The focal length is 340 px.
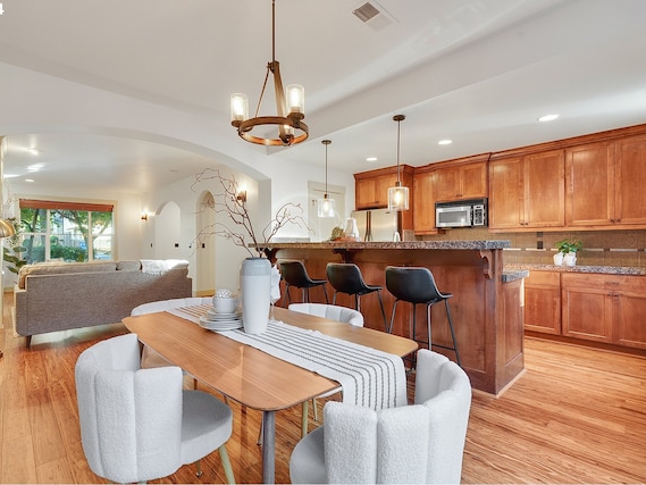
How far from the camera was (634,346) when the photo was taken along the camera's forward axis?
11.0 ft

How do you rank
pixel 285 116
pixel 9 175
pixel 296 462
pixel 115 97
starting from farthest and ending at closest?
pixel 9 175 → pixel 115 97 → pixel 285 116 → pixel 296 462

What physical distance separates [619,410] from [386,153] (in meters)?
3.45

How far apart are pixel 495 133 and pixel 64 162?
6.60 m

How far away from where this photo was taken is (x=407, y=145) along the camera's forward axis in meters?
4.24

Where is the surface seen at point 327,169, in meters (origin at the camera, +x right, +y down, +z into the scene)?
(0.07, -1.15, 5.37)

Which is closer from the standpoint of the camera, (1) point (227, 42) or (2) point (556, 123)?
(1) point (227, 42)

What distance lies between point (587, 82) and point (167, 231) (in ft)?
27.8

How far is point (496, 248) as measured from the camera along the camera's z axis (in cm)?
243

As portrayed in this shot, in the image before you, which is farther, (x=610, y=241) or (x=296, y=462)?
(x=610, y=241)

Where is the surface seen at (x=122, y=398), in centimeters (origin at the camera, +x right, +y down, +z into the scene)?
(-57, 44, 95)

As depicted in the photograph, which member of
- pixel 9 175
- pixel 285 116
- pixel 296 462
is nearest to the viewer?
pixel 296 462

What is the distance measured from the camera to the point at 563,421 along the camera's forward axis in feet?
6.99

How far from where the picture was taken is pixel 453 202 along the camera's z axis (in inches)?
195

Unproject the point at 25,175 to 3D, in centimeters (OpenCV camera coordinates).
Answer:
(-594, -133, 665)

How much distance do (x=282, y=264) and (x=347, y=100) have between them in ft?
5.75

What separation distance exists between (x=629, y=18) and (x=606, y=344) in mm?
3056

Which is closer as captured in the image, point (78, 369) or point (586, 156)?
point (78, 369)

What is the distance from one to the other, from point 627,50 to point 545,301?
103 inches

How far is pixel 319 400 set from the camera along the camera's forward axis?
2.41 metres

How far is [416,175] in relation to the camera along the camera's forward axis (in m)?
5.45

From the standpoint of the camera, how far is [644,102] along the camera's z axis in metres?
2.95

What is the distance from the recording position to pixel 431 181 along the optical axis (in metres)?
5.26
